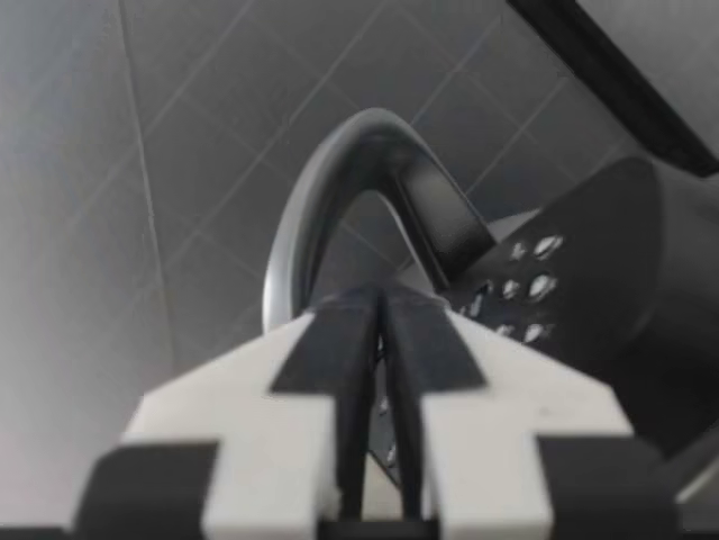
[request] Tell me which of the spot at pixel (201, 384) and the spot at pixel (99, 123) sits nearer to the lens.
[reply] spot at pixel (201, 384)
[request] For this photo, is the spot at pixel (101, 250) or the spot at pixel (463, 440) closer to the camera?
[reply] spot at pixel (463, 440)
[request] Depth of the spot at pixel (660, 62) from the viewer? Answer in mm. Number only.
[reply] 353
